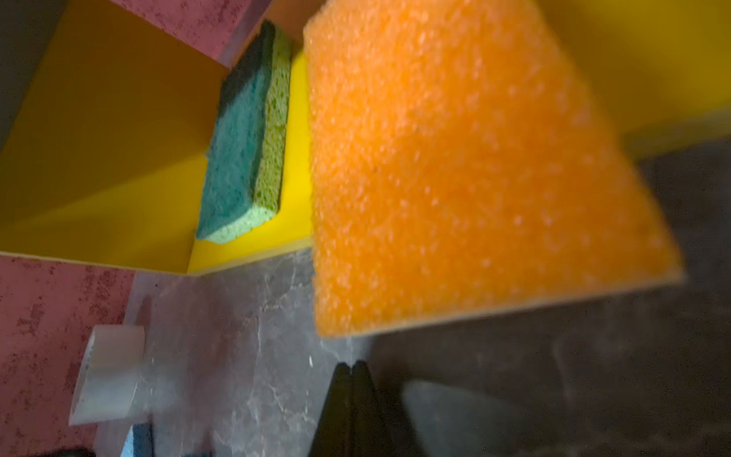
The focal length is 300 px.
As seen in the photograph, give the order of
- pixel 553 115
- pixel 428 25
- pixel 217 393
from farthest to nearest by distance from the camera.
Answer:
pixel 217 393 > pixel 428 25 > pixel 553 115

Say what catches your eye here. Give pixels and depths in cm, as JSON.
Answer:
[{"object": "green-topped sponge", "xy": [240, 149], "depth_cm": 15.1}, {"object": "orange-topped sponge", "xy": [455, 159], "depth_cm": 6.4}, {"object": "tape roll", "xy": [109, 373], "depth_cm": 29.8}]

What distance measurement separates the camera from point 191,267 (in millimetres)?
229

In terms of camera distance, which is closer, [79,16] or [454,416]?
[454,416]

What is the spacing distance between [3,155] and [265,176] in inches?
7.07

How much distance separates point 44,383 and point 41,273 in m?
0.155

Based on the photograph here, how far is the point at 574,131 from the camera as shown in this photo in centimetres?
4.9

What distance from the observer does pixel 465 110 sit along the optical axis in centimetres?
6.5

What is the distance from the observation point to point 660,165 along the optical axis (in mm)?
64

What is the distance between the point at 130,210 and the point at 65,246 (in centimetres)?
4.2

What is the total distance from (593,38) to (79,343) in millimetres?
682

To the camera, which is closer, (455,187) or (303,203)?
(455,187)

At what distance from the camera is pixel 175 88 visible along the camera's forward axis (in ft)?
0.805

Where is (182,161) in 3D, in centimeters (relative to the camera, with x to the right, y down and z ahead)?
(-15.8, -5.4, 24.2)

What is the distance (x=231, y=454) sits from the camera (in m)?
0.154

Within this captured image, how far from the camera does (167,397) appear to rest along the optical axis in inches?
9.41

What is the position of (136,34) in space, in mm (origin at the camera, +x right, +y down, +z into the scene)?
(-196, -155, 230)

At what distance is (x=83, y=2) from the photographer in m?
0.208
